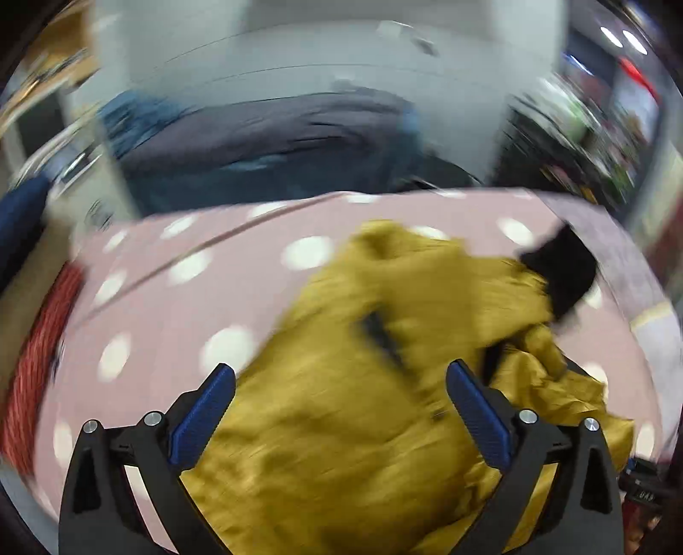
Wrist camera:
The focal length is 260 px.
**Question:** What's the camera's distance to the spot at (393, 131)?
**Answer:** 67.5 cm.

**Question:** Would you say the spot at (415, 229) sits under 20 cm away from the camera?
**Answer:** No.

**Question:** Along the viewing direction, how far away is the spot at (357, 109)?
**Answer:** 71.7 cm.

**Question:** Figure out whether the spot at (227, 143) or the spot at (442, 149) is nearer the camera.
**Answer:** The spot at (227, 143).

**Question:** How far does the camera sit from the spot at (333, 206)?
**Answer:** 48.1 cm.

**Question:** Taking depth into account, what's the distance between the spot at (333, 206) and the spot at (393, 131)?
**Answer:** 41.1 cm.

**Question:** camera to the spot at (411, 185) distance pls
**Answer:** 90.6 cm.

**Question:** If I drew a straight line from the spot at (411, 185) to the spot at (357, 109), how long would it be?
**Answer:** 34.7 cm.

